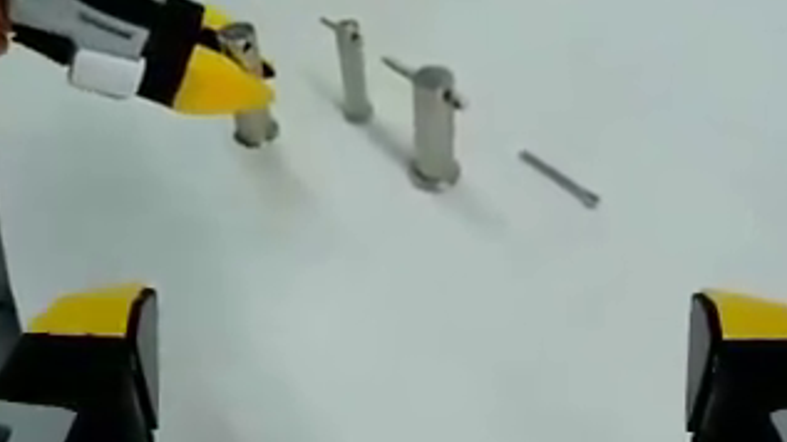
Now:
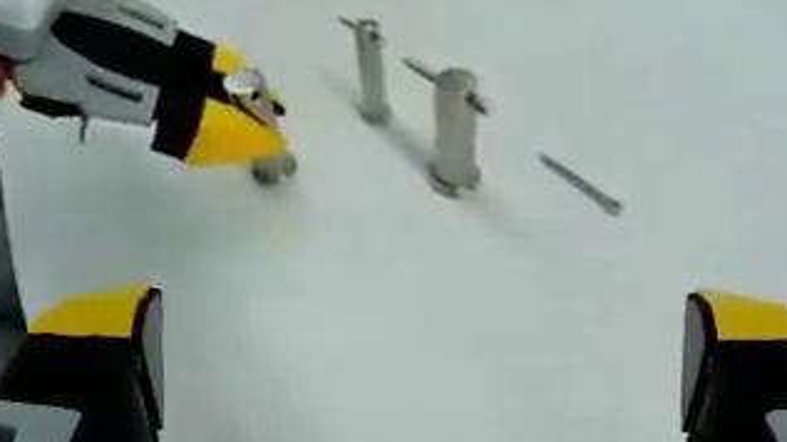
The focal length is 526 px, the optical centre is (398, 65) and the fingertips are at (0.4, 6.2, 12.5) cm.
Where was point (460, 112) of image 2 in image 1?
[438, 109]
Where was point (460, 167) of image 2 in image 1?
[440, 162]
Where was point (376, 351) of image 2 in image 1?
[360, 342]
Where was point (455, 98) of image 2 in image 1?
[433, 95]
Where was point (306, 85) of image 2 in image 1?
[290, 85]
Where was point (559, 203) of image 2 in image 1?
[538, 197]
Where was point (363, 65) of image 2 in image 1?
[344, 65]
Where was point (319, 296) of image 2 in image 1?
[304, 288]
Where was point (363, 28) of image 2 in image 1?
[344, 28]
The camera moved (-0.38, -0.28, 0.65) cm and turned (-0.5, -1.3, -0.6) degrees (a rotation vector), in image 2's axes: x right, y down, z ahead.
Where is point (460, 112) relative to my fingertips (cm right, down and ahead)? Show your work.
Match in image 1: (438, 109)
Lens distortion: small
Without the rotation = (438, 109) rotated by (0.5, 1.3, 0.6) degrees = (450, 105)
Parallax in x = 450 − 460 = -10 px
Pixels from centre = 450 − 398 = 52 px
Depth = (focal length × move right − pixels from centre × move ahead) / parallax = (526 × (-0.38) − 52 × 0.65) / (-10) = (-199.88 − 33.8) / (-10) = -233.68 / (-10) = 23.4 cm
Right of the camera = (x − centre x) × depth / focal length = (460 − 398) × 23.4 / 526 = 2.8 cm
Down from the camera = (y − centre y) × depth / focal length = (112 − 65) × 23.4 / 526 = 2.1 cm
From the fingertips = (right, down, depth) − fingertips = (2.8, 2.1, 23.4) − (0.4, 6.2, 12.5) = (2.4, -4.1, 10.9) cm
Would closing now pinch that exact spot? no
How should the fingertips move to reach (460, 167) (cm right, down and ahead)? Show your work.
Match in image 1: (440, 162)
Lens distortion: small
Without the rotation = (440, 162) rotated by (0.5, 1.3, 0.6) degrees = (451, 158)
Parallax in x = 451 − 460 = -9 px, too small to triangulate
Estimated depth ≈ 25.3 cm
Right of the camera = (x − centre x) × depth / focal length = (460 − 398) × 25.3 / 526 = 3.0 cm
Down from the camera = (y − centre y) × depth / focal length = (167 − 65) × 25.3 / 526 = 4.9 cm
From the fingertips = (right, down, depth) − fingertips = (3.0, 4.9, 25.3) − (0.4, 6.2, 12.5) = (2.6, -1.3, 12.8) cm
Would closing now pinch that exact spot? no
